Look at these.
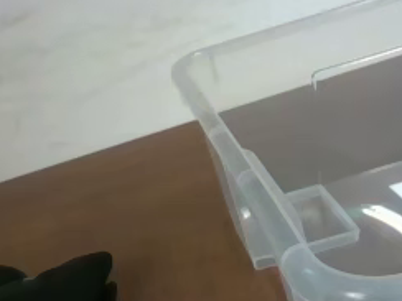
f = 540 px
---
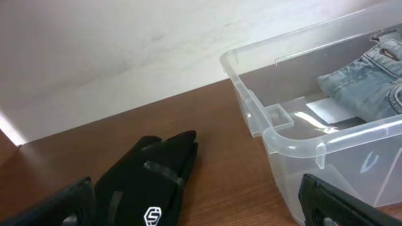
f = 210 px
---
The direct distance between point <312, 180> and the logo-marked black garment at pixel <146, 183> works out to 231 mm.
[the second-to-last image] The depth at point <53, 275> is 345 mm.
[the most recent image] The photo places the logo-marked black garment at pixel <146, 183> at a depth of 275 mm.
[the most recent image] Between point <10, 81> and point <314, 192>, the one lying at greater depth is point <10, 81>.
